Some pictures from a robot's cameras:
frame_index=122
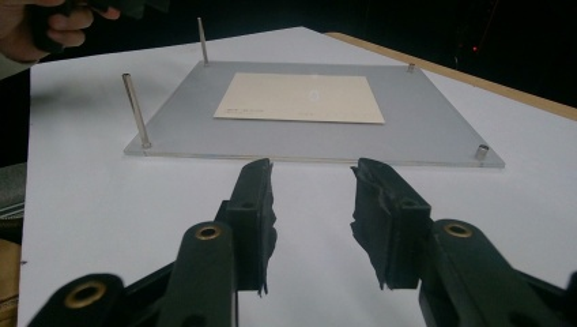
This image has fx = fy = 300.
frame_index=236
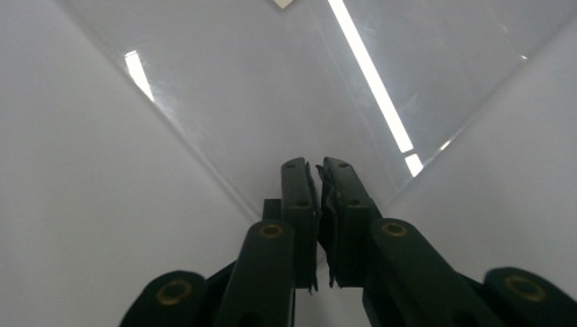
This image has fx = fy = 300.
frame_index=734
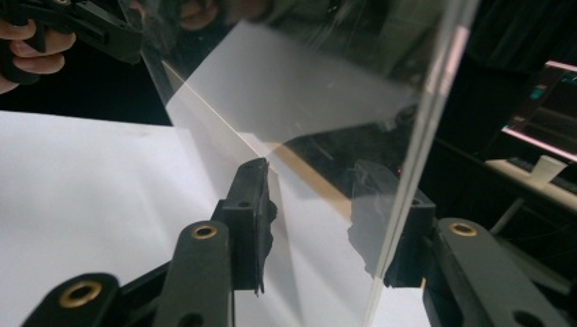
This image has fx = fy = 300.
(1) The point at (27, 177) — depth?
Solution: Roughly 0.338 m from the viewpoint.
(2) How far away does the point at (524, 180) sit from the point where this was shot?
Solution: Roughly 1.038 m.
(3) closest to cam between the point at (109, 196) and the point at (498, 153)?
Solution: The point at (109, 196) is closer.
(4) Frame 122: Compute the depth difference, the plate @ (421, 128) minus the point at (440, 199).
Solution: Close to 0.085 m.
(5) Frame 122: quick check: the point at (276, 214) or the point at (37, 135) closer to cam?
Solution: Pretty sure it's the point at (276, 214).
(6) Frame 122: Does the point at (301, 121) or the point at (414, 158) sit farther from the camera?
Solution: Looks like the point at (301, 121).
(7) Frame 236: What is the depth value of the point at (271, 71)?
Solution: Depth: 0.128 m.
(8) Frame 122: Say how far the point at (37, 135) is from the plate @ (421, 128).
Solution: My estimate is 0.383 m.
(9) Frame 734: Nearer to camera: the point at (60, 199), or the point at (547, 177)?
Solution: The point at (60, 199) is nearer the lens.
